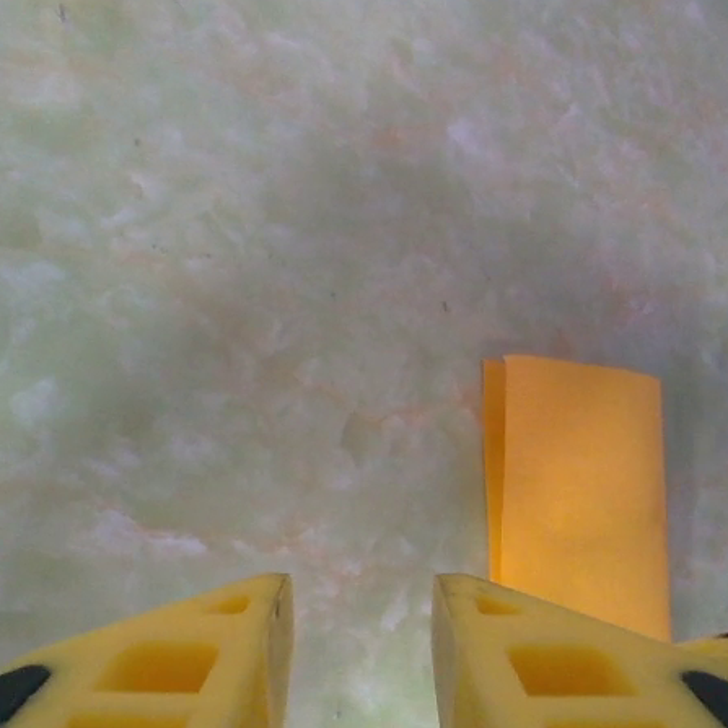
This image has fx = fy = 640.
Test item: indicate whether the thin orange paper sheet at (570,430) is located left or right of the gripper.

Right.

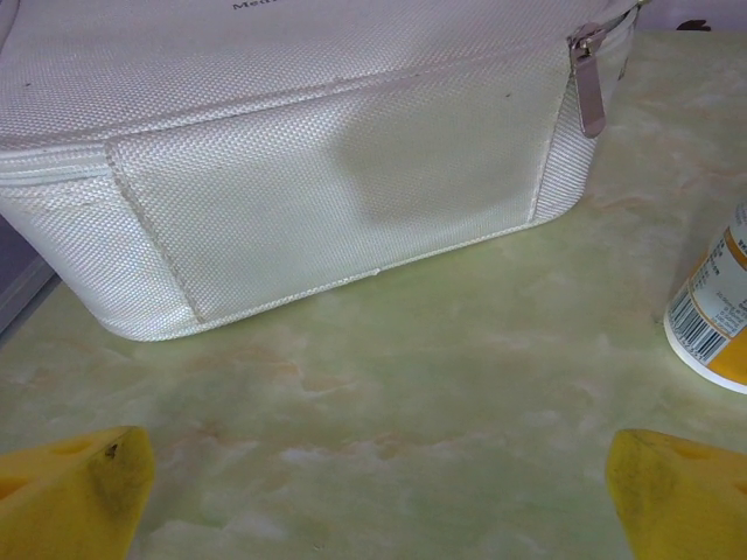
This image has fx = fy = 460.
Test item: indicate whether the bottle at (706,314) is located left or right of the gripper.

Right.

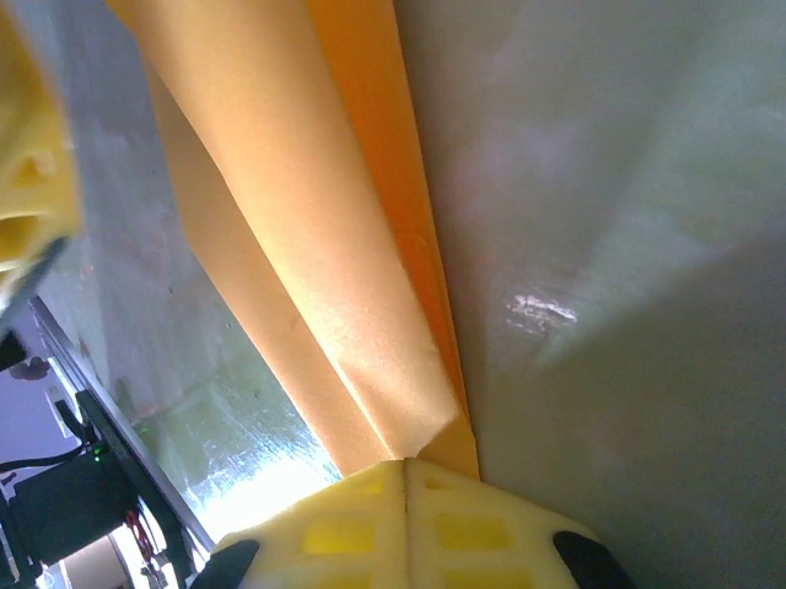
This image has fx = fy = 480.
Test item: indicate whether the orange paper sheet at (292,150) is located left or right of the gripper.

Left.

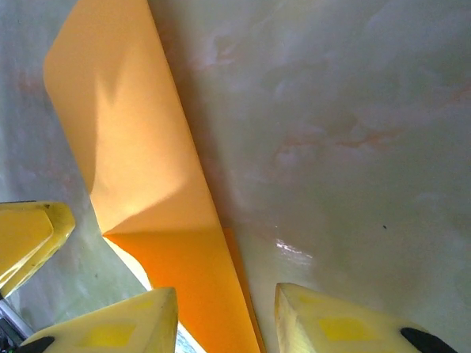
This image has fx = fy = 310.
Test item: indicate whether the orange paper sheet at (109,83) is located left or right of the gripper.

Left.

